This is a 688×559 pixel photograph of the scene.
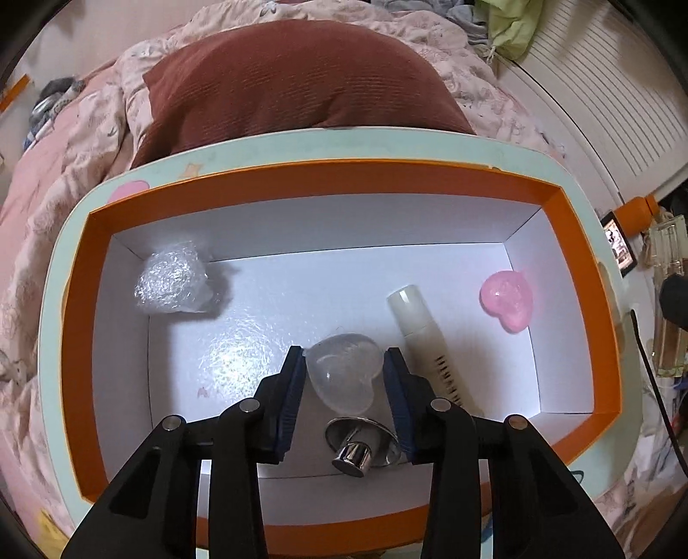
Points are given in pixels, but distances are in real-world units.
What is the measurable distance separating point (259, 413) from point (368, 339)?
7.0 cm

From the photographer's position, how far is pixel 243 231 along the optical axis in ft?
0.394

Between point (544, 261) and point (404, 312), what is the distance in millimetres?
92

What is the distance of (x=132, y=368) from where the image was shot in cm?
10.1

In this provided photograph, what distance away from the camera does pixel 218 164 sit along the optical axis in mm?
170

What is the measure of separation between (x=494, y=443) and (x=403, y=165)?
0.102m

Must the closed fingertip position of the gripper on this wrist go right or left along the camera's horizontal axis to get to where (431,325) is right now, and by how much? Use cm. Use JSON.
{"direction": "right", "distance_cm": 4.3}

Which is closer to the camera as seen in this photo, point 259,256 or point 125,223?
point 125,223

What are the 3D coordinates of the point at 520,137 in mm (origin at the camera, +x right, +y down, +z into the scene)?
(330, -278, 347)

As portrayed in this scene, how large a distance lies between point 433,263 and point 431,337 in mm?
50

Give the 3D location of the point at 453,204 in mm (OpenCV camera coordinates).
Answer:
(54, -41, 116)

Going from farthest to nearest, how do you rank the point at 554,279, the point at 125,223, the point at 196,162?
1. the point at 196,162
2. the point at 554,279
3. the point at 125,223

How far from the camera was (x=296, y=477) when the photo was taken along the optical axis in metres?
0.108

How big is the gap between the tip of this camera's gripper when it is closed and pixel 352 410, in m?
0.028

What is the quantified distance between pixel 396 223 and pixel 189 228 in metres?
0.103

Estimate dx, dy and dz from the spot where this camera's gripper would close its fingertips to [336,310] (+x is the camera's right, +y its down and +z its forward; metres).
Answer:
(-0.003, -0.023, 0.006)

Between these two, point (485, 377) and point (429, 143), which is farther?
point (429, 143)

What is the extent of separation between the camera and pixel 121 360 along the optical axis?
94 mm

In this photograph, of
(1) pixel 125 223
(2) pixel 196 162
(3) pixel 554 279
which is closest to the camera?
(1) pixel 125 223

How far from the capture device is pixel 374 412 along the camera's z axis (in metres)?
0.121

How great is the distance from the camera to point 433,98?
183 mm

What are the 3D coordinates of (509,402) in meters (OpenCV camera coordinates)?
(0.101, 0.069, 0.125)

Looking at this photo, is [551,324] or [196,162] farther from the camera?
[196,162]

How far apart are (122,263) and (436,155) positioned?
22.9 cm

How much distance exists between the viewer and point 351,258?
146 millimetres

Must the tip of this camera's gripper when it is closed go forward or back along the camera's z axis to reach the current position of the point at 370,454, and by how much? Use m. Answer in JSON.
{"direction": "back", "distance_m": 0.029}

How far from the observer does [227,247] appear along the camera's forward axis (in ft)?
0.427
